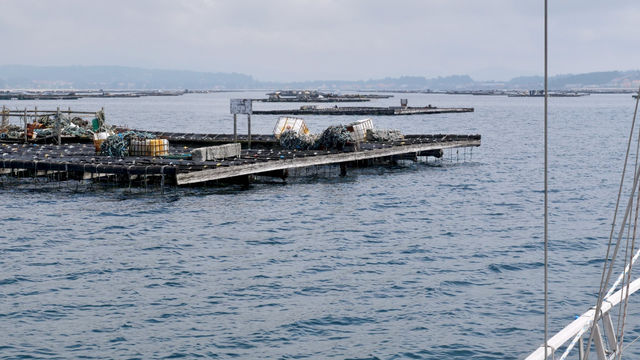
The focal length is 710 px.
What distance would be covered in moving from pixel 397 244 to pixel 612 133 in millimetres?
60968

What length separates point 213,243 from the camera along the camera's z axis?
756 inches

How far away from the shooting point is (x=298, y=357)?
11204 mm

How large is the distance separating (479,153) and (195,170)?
93.7 ft

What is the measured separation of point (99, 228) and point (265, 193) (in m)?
8.82

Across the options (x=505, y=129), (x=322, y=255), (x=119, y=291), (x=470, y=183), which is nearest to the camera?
(x=119, y=291)

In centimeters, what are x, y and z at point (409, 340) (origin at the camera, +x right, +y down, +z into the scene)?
(151, 272, 1204)

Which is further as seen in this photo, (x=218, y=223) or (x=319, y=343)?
(x=218, y=223)

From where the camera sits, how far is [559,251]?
19.1m

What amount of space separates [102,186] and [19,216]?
21.8 ft

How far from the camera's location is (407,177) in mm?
34533

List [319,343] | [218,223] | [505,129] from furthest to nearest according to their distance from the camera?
[505,129] > [218,223] > [319,343]

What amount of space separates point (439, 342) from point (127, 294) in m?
6.32

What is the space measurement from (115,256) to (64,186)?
1312 centimetres

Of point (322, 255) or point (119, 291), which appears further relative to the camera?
point (322, 255)

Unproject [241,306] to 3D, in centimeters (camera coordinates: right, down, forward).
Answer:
(-152, 244, 1355)

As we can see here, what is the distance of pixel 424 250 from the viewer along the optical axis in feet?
62.4

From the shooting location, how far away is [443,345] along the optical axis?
11.9 meters

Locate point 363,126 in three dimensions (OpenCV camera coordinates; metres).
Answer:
(2.24, -2.77, 36.56)

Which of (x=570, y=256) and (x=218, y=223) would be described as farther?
(x=218, y=223)

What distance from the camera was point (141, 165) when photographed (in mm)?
26477

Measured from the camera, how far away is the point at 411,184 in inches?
1267

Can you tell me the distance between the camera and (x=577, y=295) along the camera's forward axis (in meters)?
14.7
